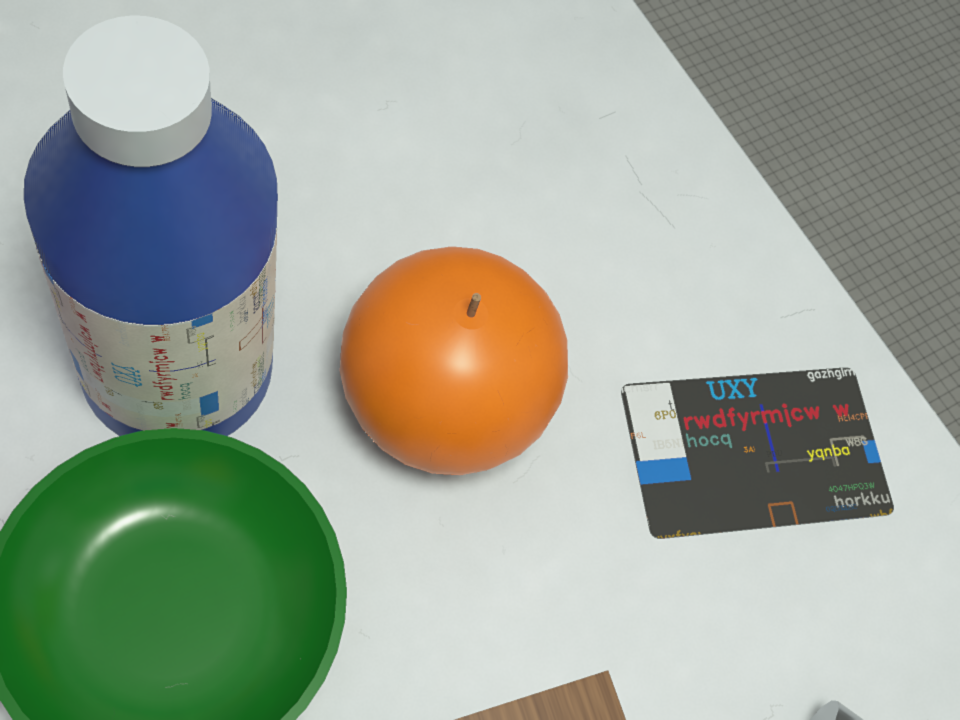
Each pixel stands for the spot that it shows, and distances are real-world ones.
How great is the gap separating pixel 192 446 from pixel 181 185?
112mm

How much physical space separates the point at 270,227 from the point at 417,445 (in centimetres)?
8.3

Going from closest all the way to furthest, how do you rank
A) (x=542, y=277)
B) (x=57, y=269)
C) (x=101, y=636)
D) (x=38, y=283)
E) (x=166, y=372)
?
(x=57, y=269) < (x=166, y=372) < (x=101, y=636) < (x=38, y=283) < (x=542, y=277)

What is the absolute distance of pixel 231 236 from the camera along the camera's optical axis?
0.960 ft

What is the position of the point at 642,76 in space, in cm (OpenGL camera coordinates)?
(6.2, 10.8, -47.4)

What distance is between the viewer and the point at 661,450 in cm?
41.0

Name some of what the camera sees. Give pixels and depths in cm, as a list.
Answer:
- bowl [168,585]: 36.2 cm

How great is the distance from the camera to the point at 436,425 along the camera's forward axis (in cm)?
34.8

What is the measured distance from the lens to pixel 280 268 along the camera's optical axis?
1.363 ft

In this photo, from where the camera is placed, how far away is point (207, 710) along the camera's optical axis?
0.349 meters

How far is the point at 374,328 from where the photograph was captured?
0.352m

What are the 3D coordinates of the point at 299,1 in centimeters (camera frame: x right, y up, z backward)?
(-6.7, 13.3, -46.3)

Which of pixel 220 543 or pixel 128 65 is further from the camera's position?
pixel 220 543

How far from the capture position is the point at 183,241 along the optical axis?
28.5 cm

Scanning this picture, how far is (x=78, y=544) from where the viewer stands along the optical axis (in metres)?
0.361

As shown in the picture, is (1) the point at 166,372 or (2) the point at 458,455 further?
(2) the point at 458,455

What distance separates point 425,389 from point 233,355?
5.3 cm

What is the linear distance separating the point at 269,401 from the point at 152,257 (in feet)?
0.383
